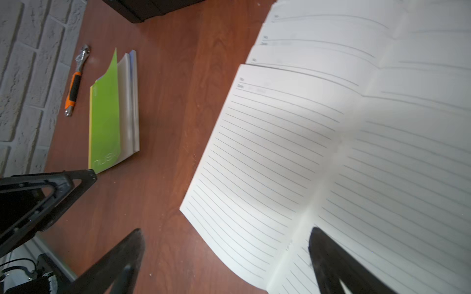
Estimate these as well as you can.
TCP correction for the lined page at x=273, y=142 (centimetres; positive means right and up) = [5, 1]
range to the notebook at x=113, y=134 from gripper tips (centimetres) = 32
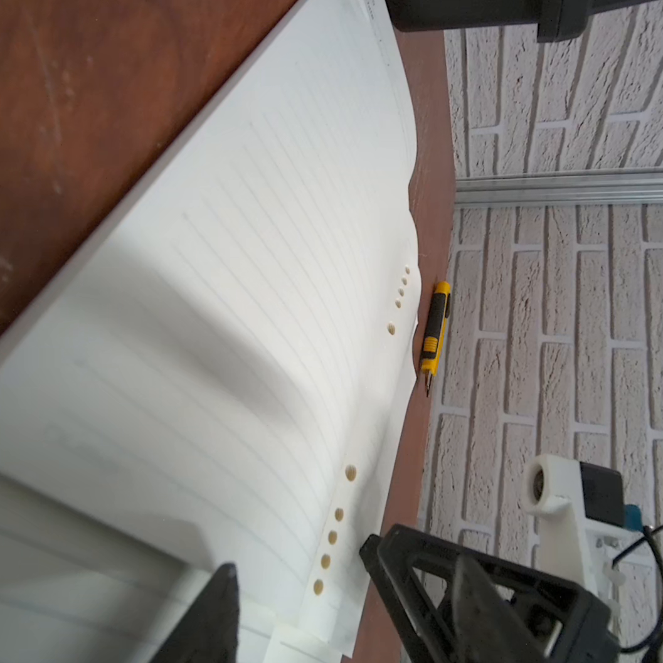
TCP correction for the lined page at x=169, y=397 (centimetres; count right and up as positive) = [-4, 3]
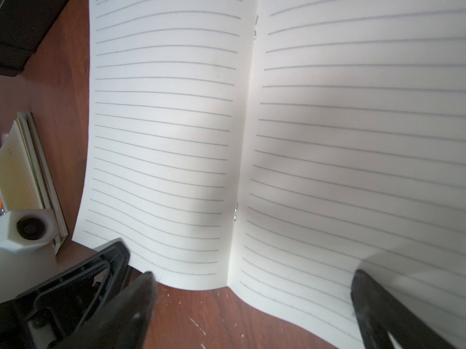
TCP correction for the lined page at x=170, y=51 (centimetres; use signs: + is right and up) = [-6, 10]
